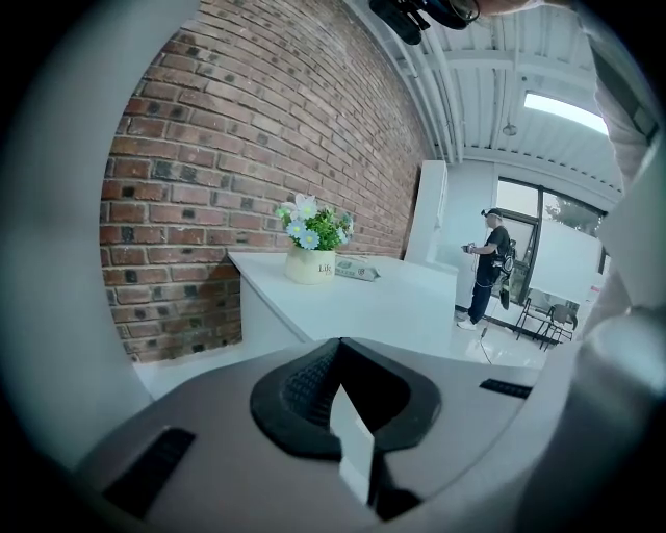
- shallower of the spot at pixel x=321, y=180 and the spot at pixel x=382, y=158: the spot at pixel x=321, y=180
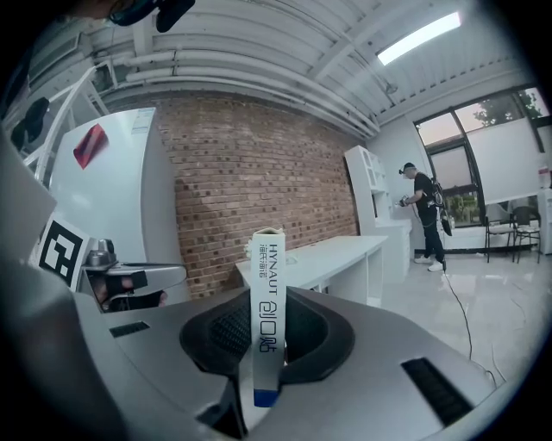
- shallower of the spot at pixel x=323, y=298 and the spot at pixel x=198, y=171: the spot at pixel x=323, y=298
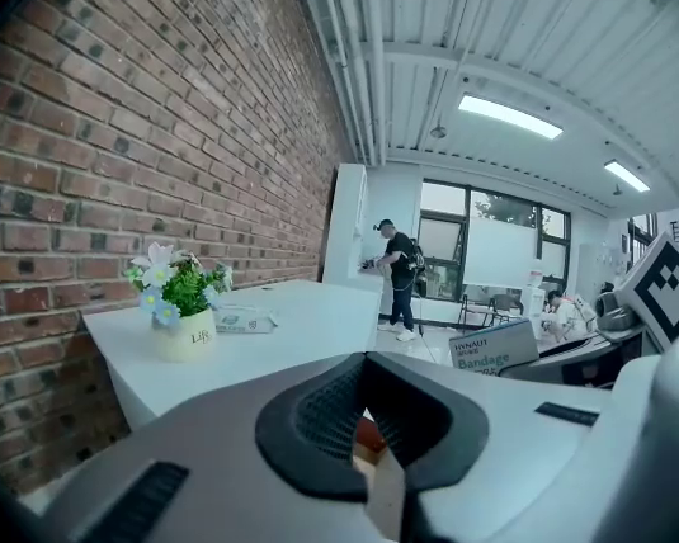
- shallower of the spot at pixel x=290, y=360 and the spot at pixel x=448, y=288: the spot at pixel x=290, y=360
